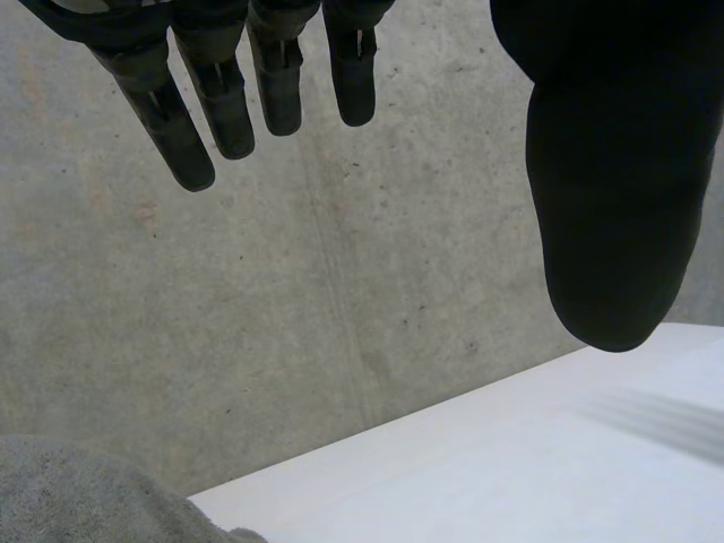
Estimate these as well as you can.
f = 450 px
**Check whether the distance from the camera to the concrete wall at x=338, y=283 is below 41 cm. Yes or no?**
no

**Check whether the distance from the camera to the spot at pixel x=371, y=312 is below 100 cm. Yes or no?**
yes

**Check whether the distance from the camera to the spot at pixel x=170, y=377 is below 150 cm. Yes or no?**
yes

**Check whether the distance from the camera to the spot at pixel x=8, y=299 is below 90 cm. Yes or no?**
yes

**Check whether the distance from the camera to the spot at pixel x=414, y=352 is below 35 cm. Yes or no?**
no

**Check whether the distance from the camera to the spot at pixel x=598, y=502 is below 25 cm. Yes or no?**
no

